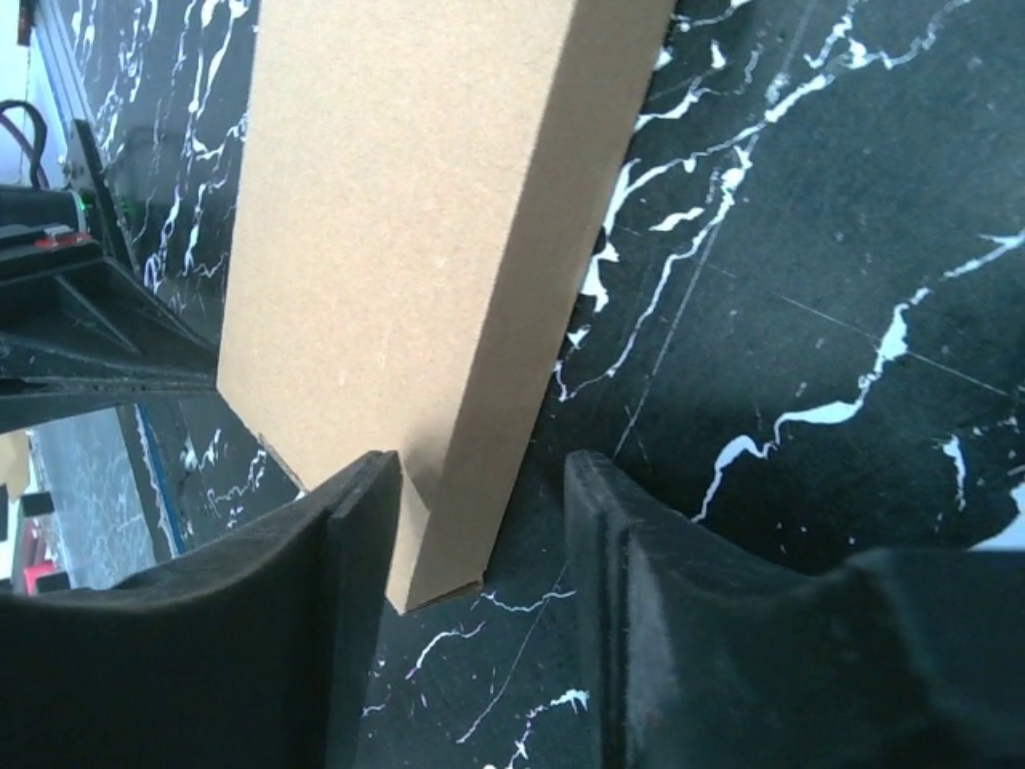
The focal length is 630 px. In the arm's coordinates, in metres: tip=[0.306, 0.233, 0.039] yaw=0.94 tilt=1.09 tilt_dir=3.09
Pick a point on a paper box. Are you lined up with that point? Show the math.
Paper box: at (417, 241)
Where the gripper would land if lowered vertically: (479, 461)
Gap right in the image ~ -0.010 m
Gap up in the image ~ 0.052 m
Image right, in the arm's axes = (cos(yaw), sin(yaw)) = (cos(0.94), sin(0.94)) = (0.590, 0.808)
Image up, in the arm's axes = (-sin(yaw), cos(yaw)) = (-0.808, 0.590)
Move = gap right * image right + gap up * image up = -0.010 * (0.590, 0.808) + 0.052 * (-0.808, 0.590) = (-0.048, 0.023) m
Target = tip + move = (0.306, 0.233) + (-0.048, 0.023) = (0.258, 0.256) m
Distance to move = sqrt((-0.048)**2 + 0.023**2) = 0.053 m
Lined up (within 0.02 m)? 0.053 >= 0.02, so no
